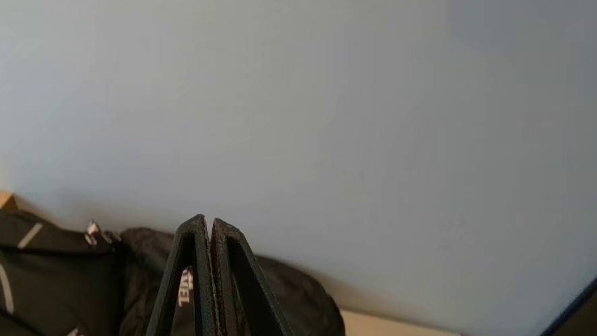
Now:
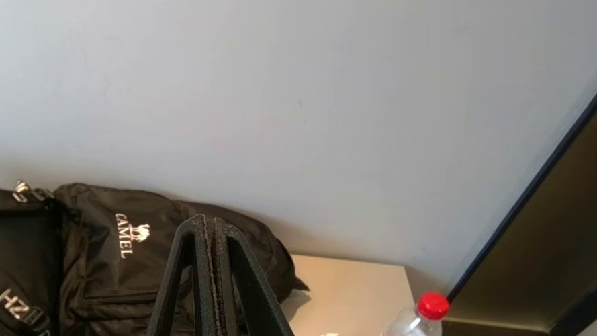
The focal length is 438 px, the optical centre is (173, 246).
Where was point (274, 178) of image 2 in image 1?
[331, 239]
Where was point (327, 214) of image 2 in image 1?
[382, 276]
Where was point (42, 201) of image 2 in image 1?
[110, 244]
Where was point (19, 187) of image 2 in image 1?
[91, 229]
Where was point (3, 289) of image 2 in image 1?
[71, 329]
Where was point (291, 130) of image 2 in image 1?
[351, 197]
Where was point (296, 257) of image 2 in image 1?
[346, 314]
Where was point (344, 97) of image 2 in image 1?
[407, 172]
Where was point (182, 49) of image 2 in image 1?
[251, 119]
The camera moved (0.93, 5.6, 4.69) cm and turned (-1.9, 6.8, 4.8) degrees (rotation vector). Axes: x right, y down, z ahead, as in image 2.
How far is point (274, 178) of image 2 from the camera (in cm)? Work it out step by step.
Same point in image 1: (331, 239)
Lens distortion: small
Without the rotation = (331, 239) rotated by (1.9, -6.8, -4.8) degrees = (273, 214)
Shift in y = 214 − 178 = 36 px
Pixels from centre = 214 − 246 = -32 px
Depth = (focal length × move down − pixels from centre × move ahead) ÷ shift = (438 × 5.6 − (-32) × 4.69) ÷ 36 = (2452.8 − (-150.08)) ÷ 36 = 2602.88 ÷ 36 = 72.3 cm
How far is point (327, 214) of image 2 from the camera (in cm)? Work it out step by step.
Same point in image 1: (382, 276)
Lens distortion: small
Without the rotation = (382, 276) rotated by (1.9, -6.8, -4.8) degrees = (322, 246)
Shift in y = 246 − 214 = 32 px
Pixels from centre = 246 − 246 = 0 px
Depth = (focal length × move down − pixels from centre × move ahead) ÷ shift = (438 × 5.6 − 0 × 4.69) ÷ 32 = (2452.8 − 0) ÷ 32 = 2452.8 ÷ 32 = 76.7 cm
